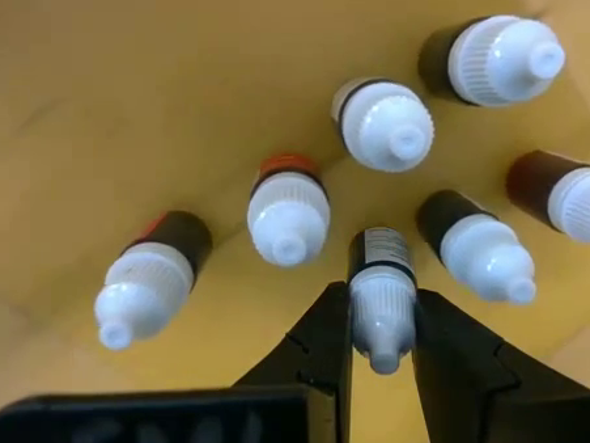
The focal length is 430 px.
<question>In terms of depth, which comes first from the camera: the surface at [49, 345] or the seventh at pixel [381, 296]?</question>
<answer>The seventh at pixel [381, 296]</answer>
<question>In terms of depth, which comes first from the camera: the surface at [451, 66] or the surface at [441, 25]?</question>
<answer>The surface at [451, 66]</answer>
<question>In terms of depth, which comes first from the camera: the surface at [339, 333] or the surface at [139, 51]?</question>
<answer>The surface at [339, 333]</answer>
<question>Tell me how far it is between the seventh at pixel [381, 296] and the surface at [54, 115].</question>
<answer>9.6 cm</answer>
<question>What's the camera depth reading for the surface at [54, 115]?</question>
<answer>11.9 cm</answer>
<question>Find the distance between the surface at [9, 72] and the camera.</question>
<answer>11.6 cm</answer>
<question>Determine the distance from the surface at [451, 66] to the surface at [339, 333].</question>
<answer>6.1 cm</answer>
